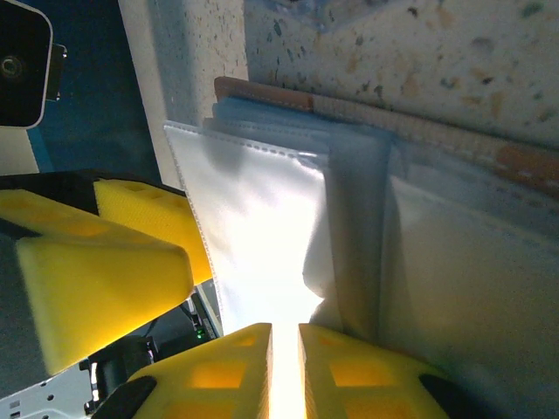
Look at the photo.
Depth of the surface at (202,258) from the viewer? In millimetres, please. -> 128 millimetres
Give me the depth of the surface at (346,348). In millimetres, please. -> 74 millimetres
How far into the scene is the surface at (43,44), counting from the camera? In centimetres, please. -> 12.8 centimetres
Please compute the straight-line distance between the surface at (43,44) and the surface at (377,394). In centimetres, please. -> 15.8 centimetres
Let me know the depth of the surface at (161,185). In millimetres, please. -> 148 millimetres
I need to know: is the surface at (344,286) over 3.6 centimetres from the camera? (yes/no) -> yes
